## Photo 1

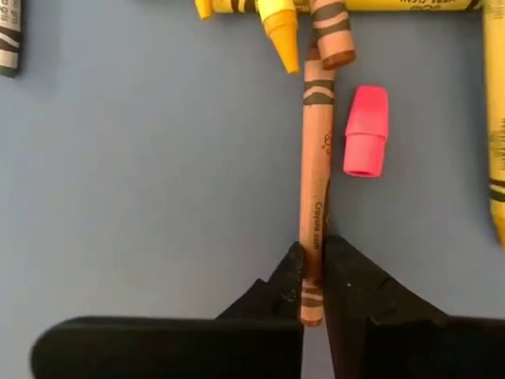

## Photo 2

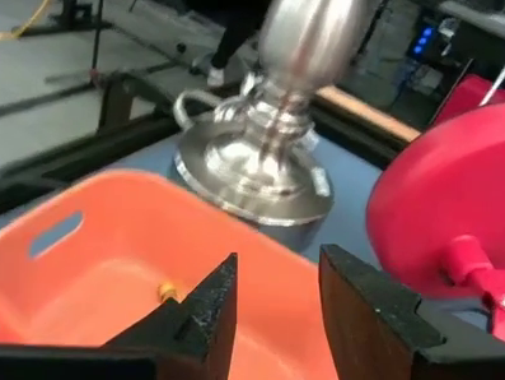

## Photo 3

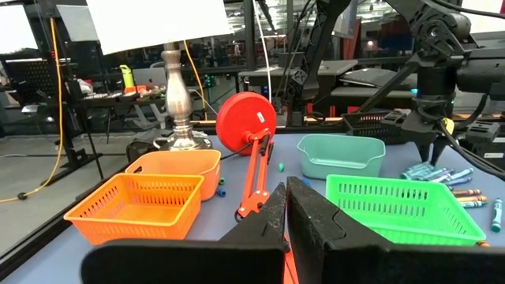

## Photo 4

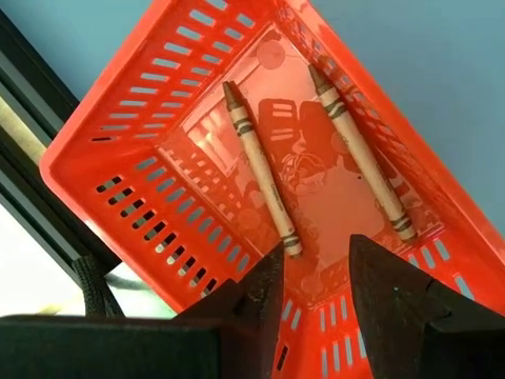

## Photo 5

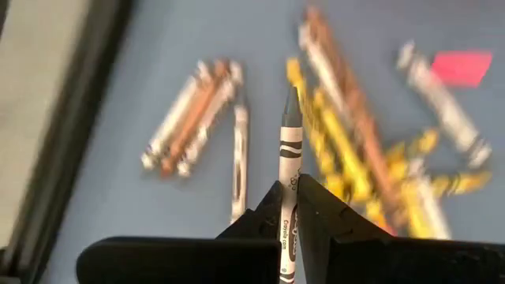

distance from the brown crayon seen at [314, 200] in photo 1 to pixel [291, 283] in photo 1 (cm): 2.9
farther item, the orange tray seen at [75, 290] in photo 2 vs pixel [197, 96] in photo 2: pixel [197, 96] in photo 2
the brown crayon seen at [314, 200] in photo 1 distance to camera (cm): 9.4
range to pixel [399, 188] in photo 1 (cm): 9.4
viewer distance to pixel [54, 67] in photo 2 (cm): 213.5
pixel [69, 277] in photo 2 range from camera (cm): 20.4
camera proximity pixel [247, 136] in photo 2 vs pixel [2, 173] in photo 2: pixel [2, 173] in photo 2
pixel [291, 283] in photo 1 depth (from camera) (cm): 7.1
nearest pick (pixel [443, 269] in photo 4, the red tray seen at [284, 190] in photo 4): pixel [443, 269] in photo 4
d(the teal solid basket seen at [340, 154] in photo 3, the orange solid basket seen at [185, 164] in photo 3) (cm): 31.9
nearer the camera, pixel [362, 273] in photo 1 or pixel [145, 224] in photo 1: pixel [362, 273] in photo 1
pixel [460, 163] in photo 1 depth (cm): 9.1
